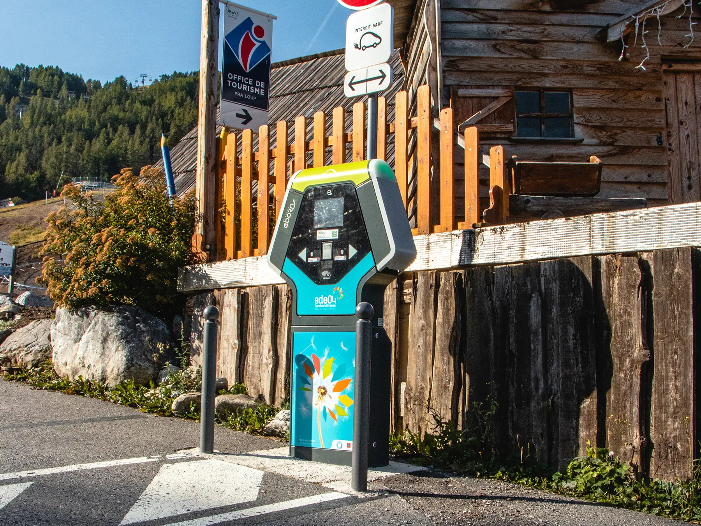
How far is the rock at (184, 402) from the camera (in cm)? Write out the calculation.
Opposite edges: (171, 405), (200, 405)
Actual span ≈ 24.5 cm
Apparent span = 200 − 171 = 29 px
Focal length ≈ 660 px
Distance = focal length × actual span / apparent span = 660 × 24.5 / 29 = 557.6 cm
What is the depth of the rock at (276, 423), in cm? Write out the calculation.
Opposite edges: (283, 409), (283, 437)
Actual span ≈ 21.3 cm
Apparent span = 437 − 409 = 28 px
Distance = focal length × actual span / apparent span = 660 × 21.3 / 28 = 502.1 cm
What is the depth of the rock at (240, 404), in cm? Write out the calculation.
Opposite edges: (214, 408), (261, 403)
Actual span ≈ 39.1 cm
Apparent span = √((261 − 214)² + (408 − 403)²) = 47 px
Distance = focal length × actual span / apparent span = 660 × 39.1 / 47 = 549.1 cm
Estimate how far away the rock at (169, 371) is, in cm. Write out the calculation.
Opposite edges: (157, 383), (180, 367)
Actual span ≈ 26.7 cm
Apparent span = √((180 − 157)² + (383 − 367)²) = 28 px
Distance = focal length × actual span / apparent span = 660 × 26.7 / 28 = 629.4 cm
